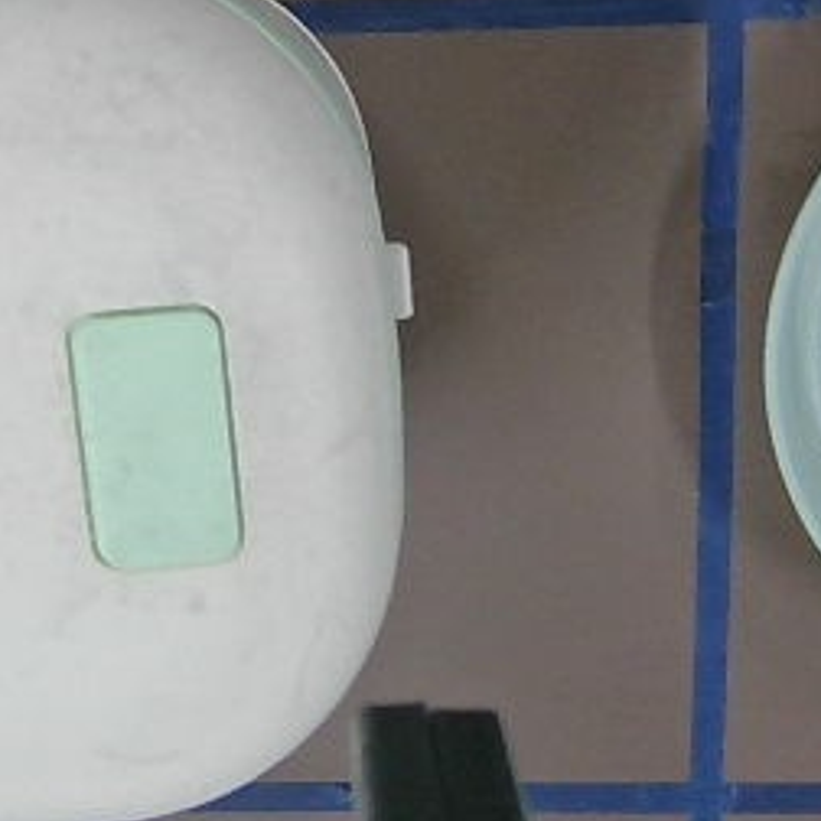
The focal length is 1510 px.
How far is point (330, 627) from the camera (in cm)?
26.3
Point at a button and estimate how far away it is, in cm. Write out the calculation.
Location: (148, 366)
Edges: (142, 309), (169, 568)
Size in pixels = √((169 − 142)² + (568 − 309)²) = 260 px
Actual size ≈ 4.5 cm
Distance = focal length × actual size / size in pixels = 1510 × 4.5 / 260 = 26.1 cm
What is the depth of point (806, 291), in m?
0.411
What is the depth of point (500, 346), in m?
0.436
